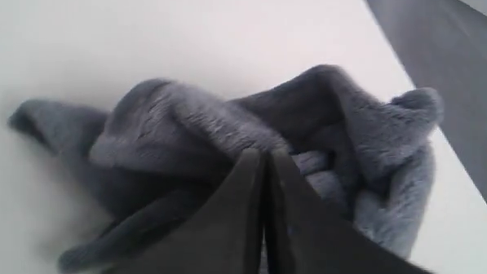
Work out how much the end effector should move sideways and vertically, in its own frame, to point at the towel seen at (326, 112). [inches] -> Right: 1.7 inches and down: 1.2 inches
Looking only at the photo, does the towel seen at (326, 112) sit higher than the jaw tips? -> Yes
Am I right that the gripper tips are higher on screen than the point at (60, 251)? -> Yes
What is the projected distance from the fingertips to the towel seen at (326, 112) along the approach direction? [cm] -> Approx. 13.3 centimetres
